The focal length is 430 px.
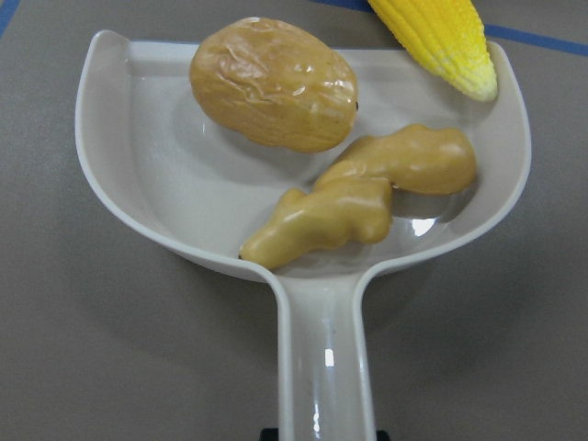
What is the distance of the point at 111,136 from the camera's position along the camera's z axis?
23.0 centimetres

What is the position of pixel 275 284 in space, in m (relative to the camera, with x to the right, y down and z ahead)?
(-0.008, 0.025, 0.173)

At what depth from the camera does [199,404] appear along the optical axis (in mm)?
203

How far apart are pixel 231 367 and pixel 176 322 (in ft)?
0.115

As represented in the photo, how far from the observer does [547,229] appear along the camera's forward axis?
244 mm

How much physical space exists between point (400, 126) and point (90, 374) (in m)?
0.215

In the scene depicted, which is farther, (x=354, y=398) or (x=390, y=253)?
(x=390, y=253)

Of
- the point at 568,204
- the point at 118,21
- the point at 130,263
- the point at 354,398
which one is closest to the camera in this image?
the point at 354,398

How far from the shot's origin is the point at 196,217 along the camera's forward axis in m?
0.229

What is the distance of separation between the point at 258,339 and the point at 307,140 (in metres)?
0.103

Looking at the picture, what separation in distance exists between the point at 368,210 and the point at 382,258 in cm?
3.4

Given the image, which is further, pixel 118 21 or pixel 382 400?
pixel 118 21

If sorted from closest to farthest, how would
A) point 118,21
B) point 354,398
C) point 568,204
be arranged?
point 354,398 < point 568,204 < point 118,21

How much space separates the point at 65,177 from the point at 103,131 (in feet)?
0.122

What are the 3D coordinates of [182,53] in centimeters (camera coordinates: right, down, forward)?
(-6.8, -10.3, 26.1)

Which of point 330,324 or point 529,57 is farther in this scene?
point 529,57

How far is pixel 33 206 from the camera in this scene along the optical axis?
0.231 m

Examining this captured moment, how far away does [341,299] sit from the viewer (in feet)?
0.564

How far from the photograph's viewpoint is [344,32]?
28.3 cm

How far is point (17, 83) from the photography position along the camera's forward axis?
25.6 centimetres

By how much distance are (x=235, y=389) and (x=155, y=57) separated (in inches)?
7.72

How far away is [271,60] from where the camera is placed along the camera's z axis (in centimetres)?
20.5

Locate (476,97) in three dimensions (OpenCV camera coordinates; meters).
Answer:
(0.103, -0.071, 0.242)
